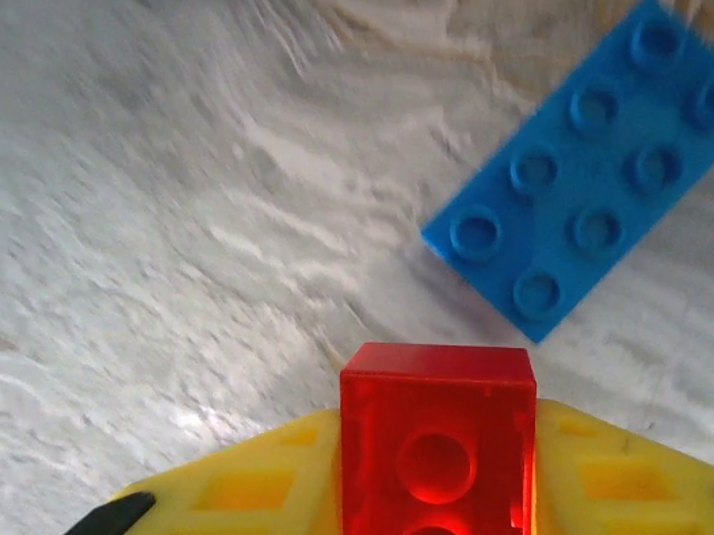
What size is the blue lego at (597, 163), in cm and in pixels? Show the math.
Actual size ≈ 6.3 cm
Edge pixels: (477, 288), (710, 48)
Size in pixels = √((710 - 477)² + (288 - 48)²) = 334 px
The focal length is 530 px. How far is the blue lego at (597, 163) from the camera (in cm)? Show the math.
Depth = focal length · actual size / size in pixels = 530 · 6.3 / 334 = 10.0 cm
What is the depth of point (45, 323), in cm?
12.7
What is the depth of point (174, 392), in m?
0.125
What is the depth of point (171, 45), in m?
0.123
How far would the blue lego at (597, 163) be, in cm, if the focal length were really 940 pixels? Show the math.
Depth = focal length · actual size / size in pixels = 940 · 6.3 / 334 = 17.7 cm
